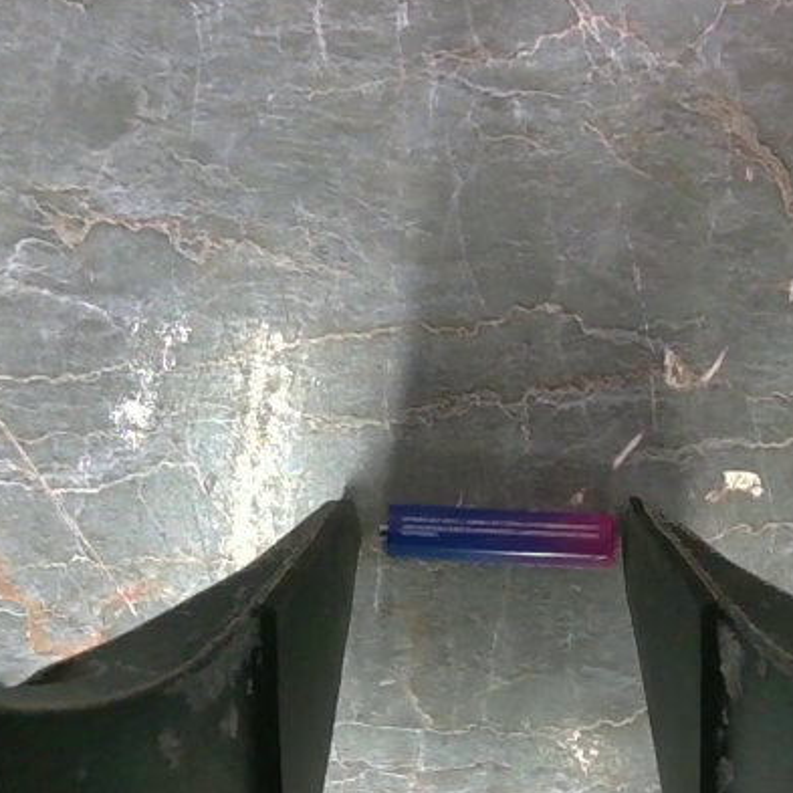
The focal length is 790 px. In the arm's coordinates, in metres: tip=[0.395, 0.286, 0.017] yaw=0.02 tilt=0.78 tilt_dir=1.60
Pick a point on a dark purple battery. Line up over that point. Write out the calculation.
Dark purple battery: pixel (432, 533)
Going straight down, the gripper lands at: (487, 521)
Error right in the picture: about -0.010 m
Error up in the picture: about -0.002 m
Picture right, in the arm's axes = (cos(yaw), sin(yaw)) = (cos(0.02), sin(0.02)) = (1.000, 0.020)
Picture up, in the arm's axes = (-sin(yaw), cos(yaw)) = (-0.020, 1.000)
Move = error right * picture right + error up * picture up = -0.010 * (1.000, 0.020) + (-0.002) * (-0.020, 1.000) = (-0.010, -0.002) m
New position = tip + move = (0.395, 0.286) + (-0.010, -0.002) = (0.385, 0.284) m
Distance to move = sqrt((-0.010)^2 + (-0.002)^2) = 0.010 m
Lined up already (within 0.02 m)? 0.010 < 0.02, so yes
